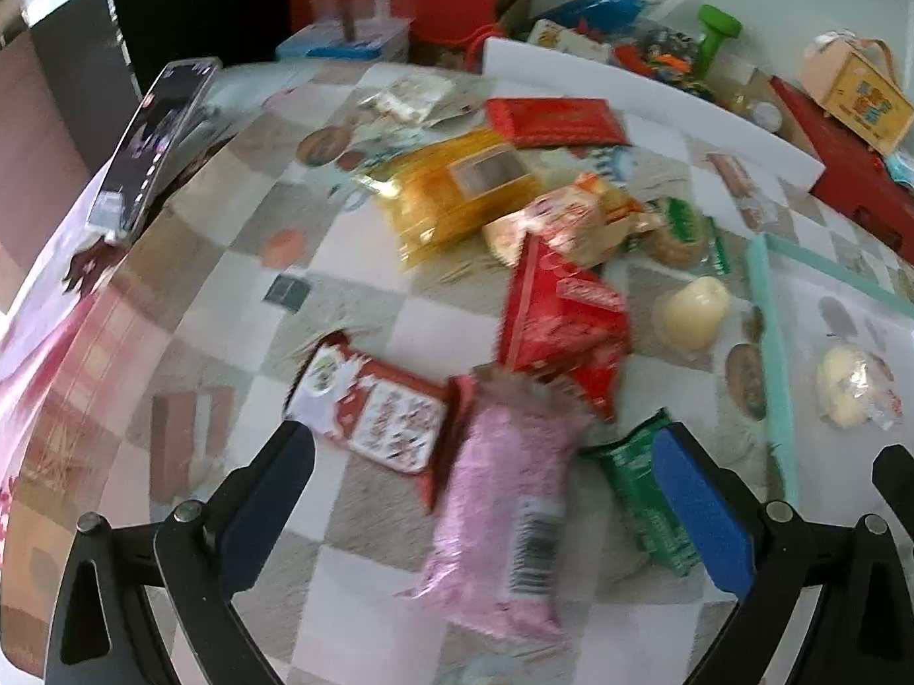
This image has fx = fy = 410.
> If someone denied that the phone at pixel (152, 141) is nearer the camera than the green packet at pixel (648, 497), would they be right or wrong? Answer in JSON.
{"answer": "right"}
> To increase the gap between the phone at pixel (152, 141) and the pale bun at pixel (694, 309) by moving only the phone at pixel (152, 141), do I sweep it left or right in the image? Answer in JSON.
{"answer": "left"}
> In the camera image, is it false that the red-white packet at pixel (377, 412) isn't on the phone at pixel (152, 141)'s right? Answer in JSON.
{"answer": "yes"}
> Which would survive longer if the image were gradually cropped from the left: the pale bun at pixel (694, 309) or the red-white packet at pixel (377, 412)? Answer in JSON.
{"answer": "the pale bun"}
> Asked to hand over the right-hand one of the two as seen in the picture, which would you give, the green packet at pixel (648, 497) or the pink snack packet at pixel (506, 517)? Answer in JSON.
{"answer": "the green packet"}
